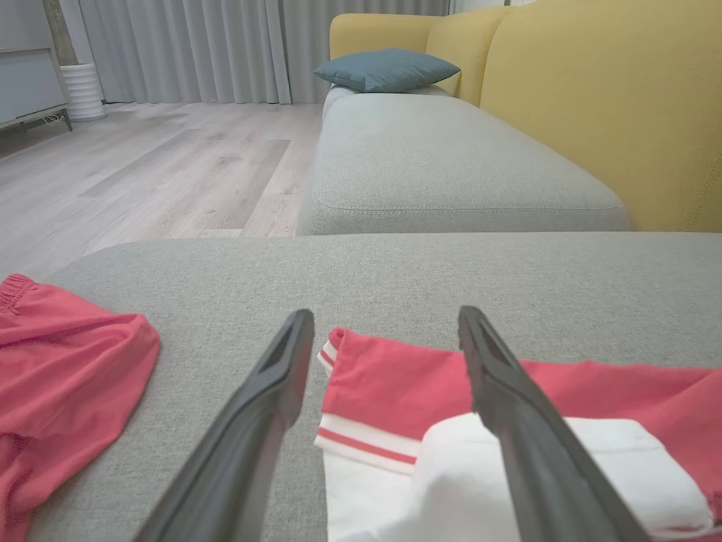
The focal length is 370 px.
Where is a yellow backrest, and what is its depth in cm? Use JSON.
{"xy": [693, 96], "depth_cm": 53.2}
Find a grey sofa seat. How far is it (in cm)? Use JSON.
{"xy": [703, 299], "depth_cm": 29.0}
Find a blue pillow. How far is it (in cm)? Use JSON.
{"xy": [389, 70], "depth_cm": 148.6}
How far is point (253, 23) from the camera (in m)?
3.016
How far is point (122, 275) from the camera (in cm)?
32.7
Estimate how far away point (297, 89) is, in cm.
334.9
